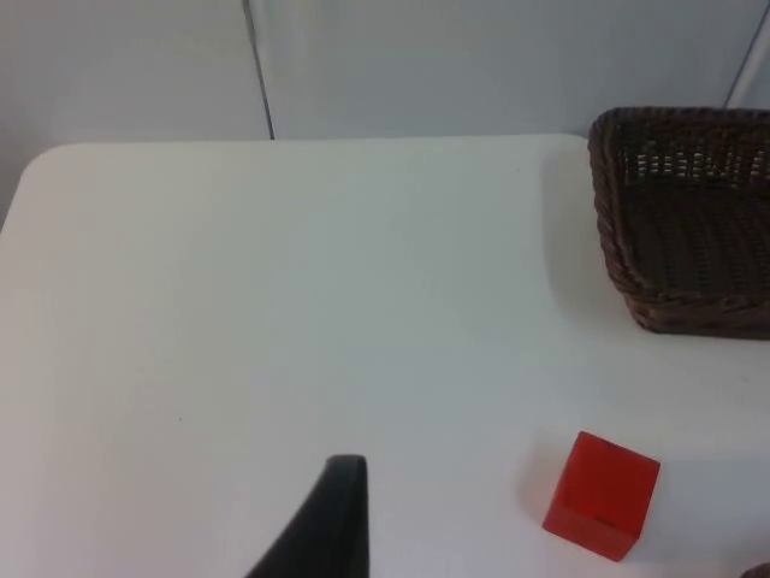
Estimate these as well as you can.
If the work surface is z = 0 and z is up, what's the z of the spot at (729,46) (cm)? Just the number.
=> 8.7
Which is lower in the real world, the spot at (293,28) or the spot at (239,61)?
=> spot at (239,61)
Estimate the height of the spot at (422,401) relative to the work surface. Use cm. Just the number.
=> 0.0
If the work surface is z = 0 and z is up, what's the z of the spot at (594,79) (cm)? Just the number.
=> 5.7
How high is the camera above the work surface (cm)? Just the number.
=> 45.6
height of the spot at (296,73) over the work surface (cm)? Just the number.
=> 7.1
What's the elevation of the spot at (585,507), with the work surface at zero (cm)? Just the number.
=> 4.8
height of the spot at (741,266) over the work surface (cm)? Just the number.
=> 1.6
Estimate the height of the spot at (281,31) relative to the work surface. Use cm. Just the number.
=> 11.0
